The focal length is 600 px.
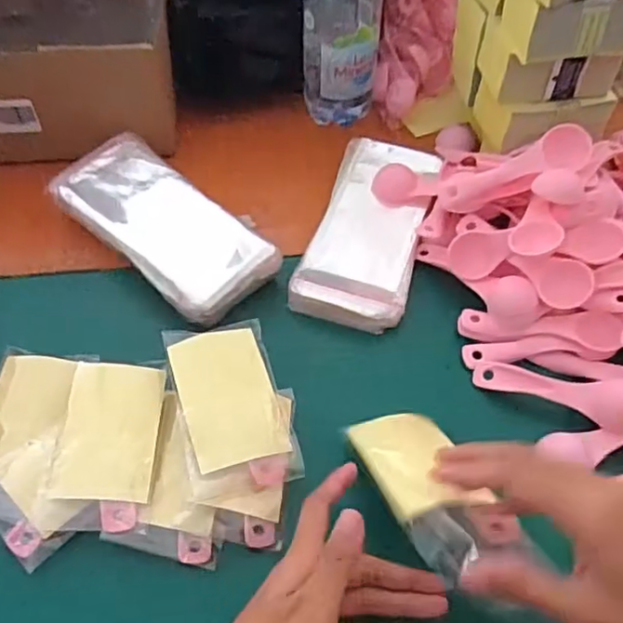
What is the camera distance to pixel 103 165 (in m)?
0.50

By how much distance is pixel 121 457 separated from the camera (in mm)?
361

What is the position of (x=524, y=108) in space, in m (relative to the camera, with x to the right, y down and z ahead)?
(0.169, -0.159, 0.500)

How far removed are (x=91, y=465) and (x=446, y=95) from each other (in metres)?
0.48

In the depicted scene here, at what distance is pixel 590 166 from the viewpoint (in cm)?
45.5

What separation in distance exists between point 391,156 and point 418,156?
0.02 m

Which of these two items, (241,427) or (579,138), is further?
(579,138)

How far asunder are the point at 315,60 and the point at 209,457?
369 mm

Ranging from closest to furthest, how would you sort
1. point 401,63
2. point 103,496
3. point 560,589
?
point 560,589, point 103,496, point 401,63

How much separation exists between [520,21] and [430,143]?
0.14 meters

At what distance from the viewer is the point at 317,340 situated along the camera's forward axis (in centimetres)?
46.9

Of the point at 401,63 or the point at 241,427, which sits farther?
the point at 401,63

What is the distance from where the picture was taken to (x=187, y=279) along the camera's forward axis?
43.7 cm

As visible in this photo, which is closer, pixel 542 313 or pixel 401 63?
pixel 542 313

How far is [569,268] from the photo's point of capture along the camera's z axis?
0.43m

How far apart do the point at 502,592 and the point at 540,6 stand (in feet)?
1.27

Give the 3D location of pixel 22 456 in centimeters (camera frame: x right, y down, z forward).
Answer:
(-18.3, 9.2, 36.6)

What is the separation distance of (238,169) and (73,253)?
167 millimetres

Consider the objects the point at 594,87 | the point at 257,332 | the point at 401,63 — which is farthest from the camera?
the point at 401,63

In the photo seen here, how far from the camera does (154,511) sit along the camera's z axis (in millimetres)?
349

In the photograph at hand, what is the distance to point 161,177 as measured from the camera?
1.626 ft

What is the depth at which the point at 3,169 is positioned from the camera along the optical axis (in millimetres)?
547

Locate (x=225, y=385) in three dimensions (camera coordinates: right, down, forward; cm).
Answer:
(-5.7, 4.9, 38.7)
